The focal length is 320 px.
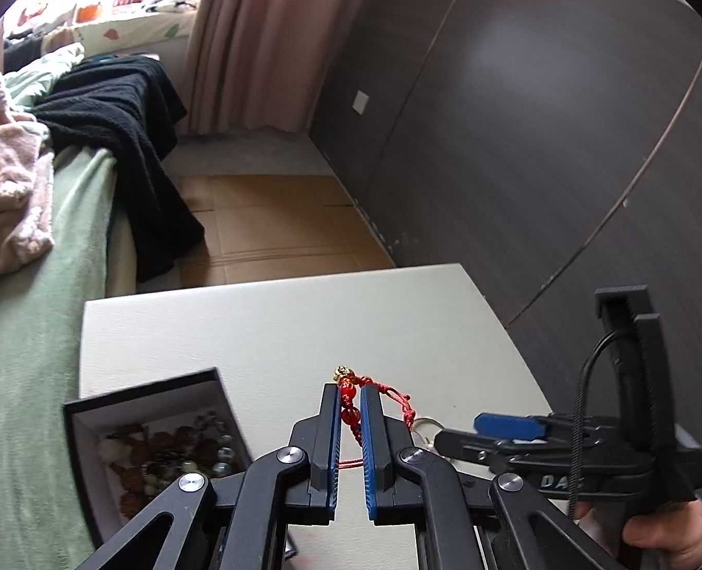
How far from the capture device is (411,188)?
971 millimetres

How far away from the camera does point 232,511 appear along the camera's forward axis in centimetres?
6.0

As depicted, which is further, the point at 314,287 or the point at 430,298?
the point at 430,298

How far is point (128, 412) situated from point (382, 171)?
1084 millimetres

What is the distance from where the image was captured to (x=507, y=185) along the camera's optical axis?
66.8cm

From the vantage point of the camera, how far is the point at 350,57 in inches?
45.19

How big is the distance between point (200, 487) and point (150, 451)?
0.438 feet

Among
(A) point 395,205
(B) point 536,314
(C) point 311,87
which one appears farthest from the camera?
(C) point 311,87

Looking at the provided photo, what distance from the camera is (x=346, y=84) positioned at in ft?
3.964

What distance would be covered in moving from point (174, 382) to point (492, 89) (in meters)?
0.872

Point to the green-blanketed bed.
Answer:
(10, 365)

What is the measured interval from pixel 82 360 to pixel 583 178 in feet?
2.639

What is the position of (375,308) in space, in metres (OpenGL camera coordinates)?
(0.024, -0.023, -0.314)

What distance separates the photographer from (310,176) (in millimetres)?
1314

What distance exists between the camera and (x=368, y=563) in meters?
0.155

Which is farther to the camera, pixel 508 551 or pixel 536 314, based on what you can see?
pixel 536 314

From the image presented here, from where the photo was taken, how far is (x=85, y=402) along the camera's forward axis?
0.393 ft

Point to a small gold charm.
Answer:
(344, 373)

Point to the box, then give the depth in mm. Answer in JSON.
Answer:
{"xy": [160, 443], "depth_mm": 156}

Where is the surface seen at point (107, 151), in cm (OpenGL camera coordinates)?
(-39.6, 23.1, -37.6)
